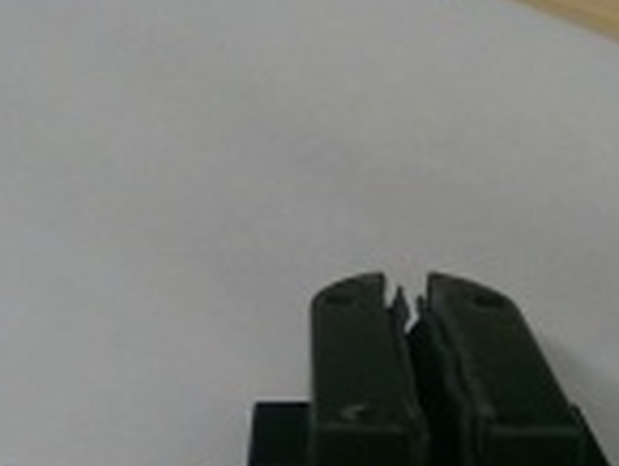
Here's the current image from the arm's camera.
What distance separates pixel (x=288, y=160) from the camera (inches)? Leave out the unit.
6.7
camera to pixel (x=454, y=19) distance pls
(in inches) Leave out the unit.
7.4
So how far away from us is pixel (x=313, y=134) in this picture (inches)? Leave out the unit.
6.8
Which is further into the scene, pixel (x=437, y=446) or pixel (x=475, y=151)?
pixel (x=475, y=151)
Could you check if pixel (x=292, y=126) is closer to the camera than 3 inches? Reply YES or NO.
NO.
